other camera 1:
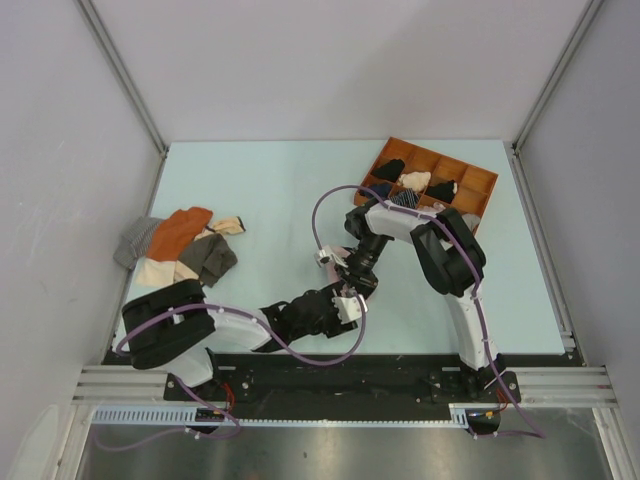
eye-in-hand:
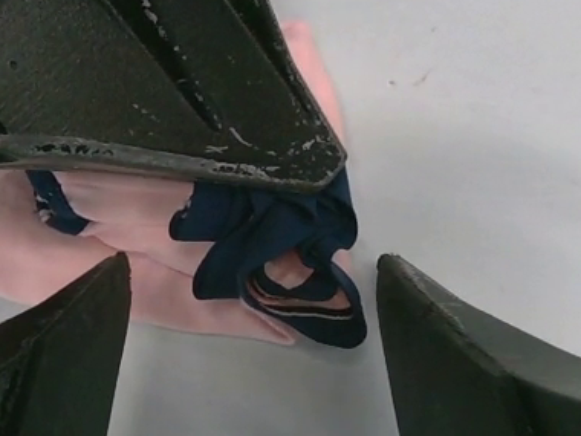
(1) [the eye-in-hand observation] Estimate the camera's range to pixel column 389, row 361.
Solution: 13.9 centimetres.
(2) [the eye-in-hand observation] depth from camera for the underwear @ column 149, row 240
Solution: 16.7 centimetres.
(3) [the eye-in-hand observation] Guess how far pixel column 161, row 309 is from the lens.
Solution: 17.2 centimetres.
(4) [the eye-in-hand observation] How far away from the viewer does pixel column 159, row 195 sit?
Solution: 16.1 centimetres.
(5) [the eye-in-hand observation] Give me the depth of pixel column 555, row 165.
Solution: 15.2 centimetres.
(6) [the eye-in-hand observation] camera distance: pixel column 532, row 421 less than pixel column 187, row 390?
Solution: Yes.
